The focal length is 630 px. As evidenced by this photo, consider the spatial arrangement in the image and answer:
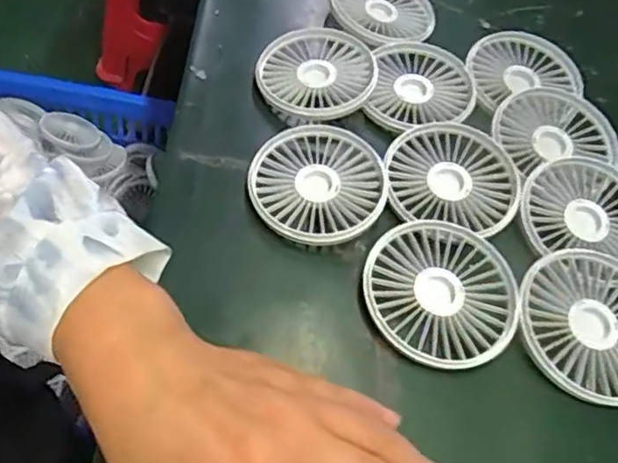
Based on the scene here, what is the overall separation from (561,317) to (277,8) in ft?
1.027

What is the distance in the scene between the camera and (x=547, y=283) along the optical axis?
15.51 inches

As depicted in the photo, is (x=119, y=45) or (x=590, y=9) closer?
(x=590, y=9)

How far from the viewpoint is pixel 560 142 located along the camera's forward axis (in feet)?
1.511

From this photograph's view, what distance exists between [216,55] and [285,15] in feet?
0.257

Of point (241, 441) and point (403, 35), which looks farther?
point (403, 35)

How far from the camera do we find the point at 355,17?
0.494 meters

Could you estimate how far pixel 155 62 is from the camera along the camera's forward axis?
1202mm

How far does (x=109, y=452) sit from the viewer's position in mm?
269

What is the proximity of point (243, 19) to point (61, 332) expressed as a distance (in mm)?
310

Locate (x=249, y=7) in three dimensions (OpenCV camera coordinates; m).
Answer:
(-0.049, -0.186, 0.504)

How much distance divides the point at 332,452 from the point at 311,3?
0.375 meters

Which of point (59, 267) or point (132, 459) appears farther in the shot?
point (59, 267)

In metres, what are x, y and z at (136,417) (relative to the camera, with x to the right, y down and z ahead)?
(-0.071, 0.076, 0.261)

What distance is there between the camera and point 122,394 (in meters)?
0.263

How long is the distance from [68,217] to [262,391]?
0.429 ft

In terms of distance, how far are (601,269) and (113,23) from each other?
1.072 meters

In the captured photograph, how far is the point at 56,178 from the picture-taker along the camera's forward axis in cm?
31.9

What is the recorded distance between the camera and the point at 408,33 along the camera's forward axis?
50.0 cm

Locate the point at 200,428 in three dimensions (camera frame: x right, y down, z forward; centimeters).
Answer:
(-4.6, 8.0, 26.4)

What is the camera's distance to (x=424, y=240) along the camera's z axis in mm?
403

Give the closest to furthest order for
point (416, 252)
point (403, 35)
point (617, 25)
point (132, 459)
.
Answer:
point (132, 459), point (416, 252), point (403, 35), point (617, 25)

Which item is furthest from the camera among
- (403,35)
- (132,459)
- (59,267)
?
(403,35)
